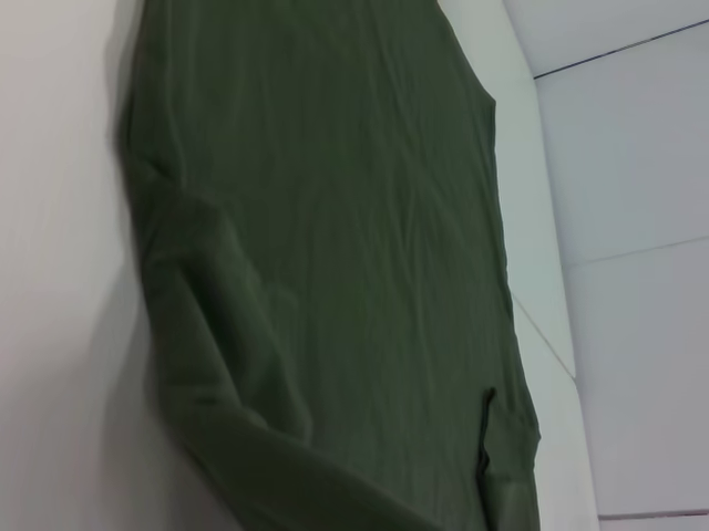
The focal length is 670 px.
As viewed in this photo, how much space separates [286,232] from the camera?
1.060 ft

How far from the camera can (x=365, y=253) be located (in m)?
0.402

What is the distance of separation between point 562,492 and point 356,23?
0.557m

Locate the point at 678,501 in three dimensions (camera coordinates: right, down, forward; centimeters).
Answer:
(43.1, 30.2, 88.5)

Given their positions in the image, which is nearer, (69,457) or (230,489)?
(69,457)

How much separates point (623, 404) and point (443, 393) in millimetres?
602

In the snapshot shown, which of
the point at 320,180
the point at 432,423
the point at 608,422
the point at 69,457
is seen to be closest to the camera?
the point at 69,457

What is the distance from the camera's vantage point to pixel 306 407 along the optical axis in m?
0.294

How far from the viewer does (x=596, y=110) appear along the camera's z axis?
46.43 inches

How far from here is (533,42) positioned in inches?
46.60

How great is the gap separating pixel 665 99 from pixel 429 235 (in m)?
0.805

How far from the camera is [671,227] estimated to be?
1036mm

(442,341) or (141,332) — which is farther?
(442,341)

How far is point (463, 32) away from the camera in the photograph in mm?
783

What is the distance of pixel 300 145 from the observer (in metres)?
0.357

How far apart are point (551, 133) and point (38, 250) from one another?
1.130 meters

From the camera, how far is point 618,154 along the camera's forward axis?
3.697 feet

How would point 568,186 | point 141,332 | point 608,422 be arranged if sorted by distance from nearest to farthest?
1. point 141,332
2. point 608,422
3. point 568,186

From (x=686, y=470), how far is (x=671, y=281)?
0.272m

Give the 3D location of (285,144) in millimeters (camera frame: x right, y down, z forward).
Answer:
(-31, -64, 341)

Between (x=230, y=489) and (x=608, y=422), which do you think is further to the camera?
(x=608, y=422)

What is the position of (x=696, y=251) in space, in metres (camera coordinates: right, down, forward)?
(0.515, -0.027, 1.004)

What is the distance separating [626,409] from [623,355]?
8.0cm
